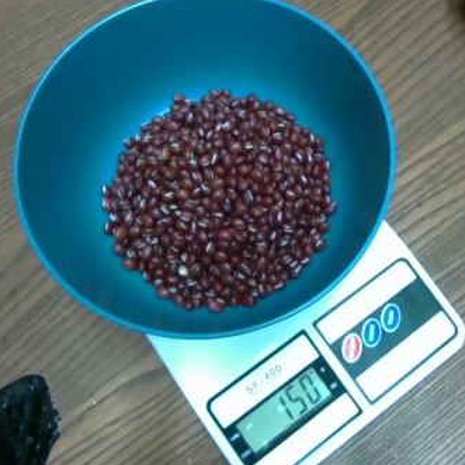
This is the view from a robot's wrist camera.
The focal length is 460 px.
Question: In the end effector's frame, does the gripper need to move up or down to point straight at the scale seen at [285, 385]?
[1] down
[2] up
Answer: [1]

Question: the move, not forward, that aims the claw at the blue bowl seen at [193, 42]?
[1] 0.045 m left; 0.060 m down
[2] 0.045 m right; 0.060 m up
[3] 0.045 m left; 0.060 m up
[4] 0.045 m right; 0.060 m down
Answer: [3]

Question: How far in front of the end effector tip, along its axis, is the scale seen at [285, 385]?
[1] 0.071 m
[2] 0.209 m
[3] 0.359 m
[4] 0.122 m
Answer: [4]

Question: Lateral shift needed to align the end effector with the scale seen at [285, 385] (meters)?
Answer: 0.006 m right.

